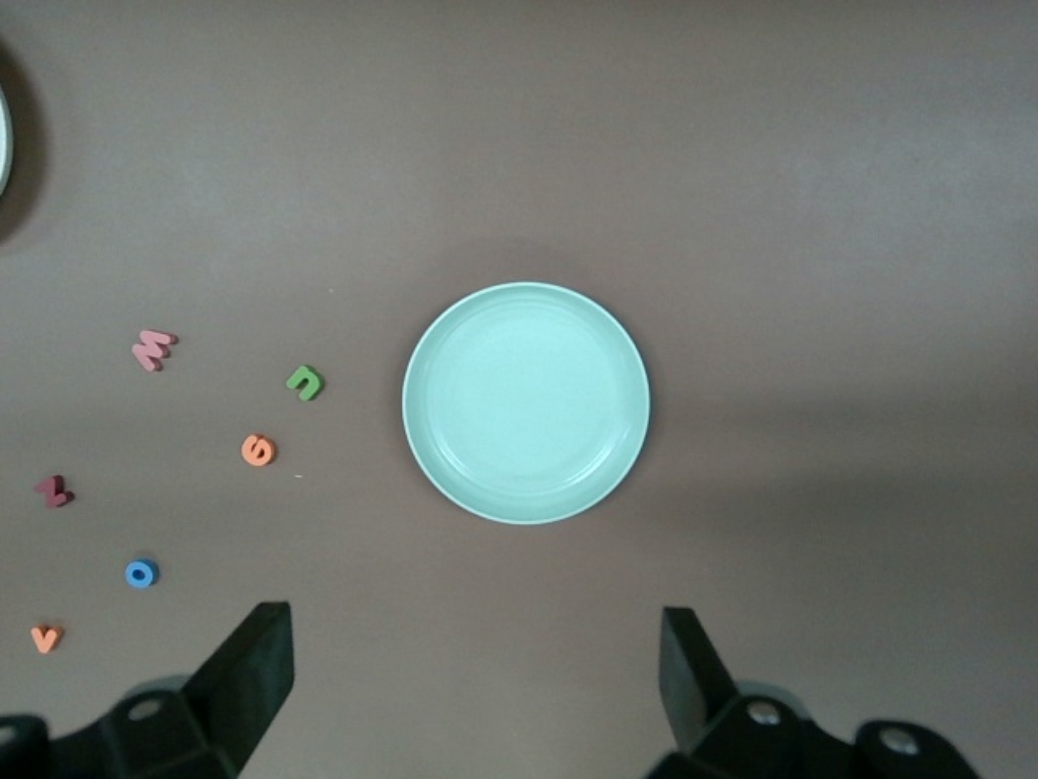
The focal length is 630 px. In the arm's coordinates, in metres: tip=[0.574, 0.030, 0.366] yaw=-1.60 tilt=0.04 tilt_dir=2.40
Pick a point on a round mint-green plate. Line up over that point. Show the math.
Round mint-green plate: pixel (524, 382)
Where the gripper would land: (517, 399)
Offset right in the image ≈ 0.007 m
Offset up in the image ≈ 0.014 m
Image right, in the arm's axes = (cos(yaw), sin(yaw)) = (cos(-1.60), sin(-1.60)) = (-0.029, -1.000)
Image up, in the arm's axes = (-sin(yaw), cos(yaw)) = (1.000, -0.029)
Move = offset right * image right + offset up * image up = 0.007 * (-0.029, -1.000) + 0.014 * (1.000, -0.029) = (0.014, -0.007) m
Goal = tip + move = (0.574, 0.030) + (0.014, -0.007) = (0.588, 0.023) m
Distance to move = sqrt(0.014^2 + (-0.007)^2) = 0.016 m
Already lined up (within 0.02 m)? 0.016 < 0.02, so yes
